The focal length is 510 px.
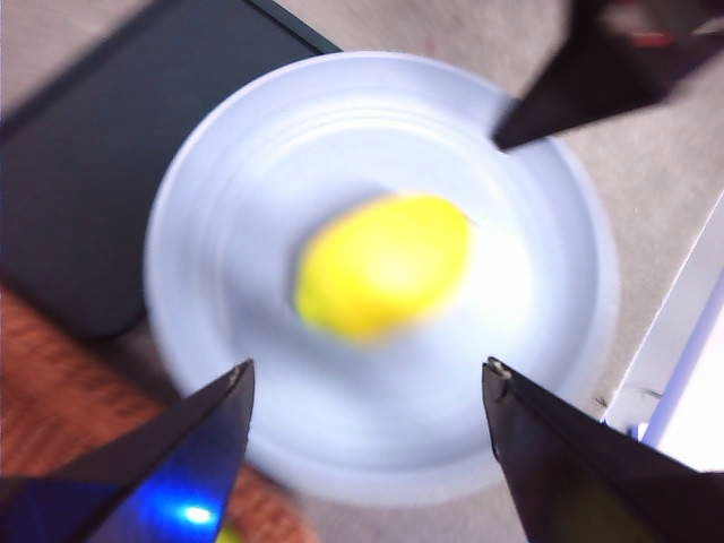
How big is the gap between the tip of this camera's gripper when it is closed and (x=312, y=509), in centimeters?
17.7

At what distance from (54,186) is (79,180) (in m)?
0.015

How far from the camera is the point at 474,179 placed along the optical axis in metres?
0.274

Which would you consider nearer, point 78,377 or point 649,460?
point 649,460

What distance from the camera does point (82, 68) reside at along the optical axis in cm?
35.5

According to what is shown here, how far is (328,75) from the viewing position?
264mm

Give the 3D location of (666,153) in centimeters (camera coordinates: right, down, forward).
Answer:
(23.0, -9.3, 40.1)

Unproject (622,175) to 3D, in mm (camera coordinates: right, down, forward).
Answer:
(190, -73, 389)

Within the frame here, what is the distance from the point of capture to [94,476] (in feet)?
0.218

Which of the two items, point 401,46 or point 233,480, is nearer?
point 233,480

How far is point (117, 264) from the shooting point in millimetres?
312

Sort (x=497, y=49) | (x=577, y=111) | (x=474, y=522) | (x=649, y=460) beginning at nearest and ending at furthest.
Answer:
(x=649, y=460) < (x=577, y=111) < (x=474, y=522) < (x=497, y=49)

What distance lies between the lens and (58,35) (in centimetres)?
37.0

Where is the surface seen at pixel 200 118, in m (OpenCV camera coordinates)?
(-0.116, -0.106, 0.353)

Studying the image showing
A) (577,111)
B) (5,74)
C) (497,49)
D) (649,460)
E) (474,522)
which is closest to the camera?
(649,460)

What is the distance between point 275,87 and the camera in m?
0.257

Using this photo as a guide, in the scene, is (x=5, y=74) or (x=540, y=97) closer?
(x=540, y=97)

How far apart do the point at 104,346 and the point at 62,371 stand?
0.054 metres

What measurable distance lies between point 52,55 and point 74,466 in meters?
0.392

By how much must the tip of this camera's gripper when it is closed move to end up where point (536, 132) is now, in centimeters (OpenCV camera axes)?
(7.1, -8.7, 8.9)

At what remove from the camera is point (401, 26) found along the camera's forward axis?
1.338ft

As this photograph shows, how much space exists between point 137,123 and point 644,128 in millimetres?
376

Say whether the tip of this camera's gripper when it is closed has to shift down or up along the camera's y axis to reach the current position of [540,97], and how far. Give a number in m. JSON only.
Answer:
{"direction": "up", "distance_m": 0.099}

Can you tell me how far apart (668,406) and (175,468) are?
34.1 cm

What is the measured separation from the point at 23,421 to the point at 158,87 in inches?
8.96

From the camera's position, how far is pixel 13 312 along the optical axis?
0.818 ft

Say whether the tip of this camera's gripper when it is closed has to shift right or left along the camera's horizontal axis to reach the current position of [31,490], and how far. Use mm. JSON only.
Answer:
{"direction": "left", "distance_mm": 36}
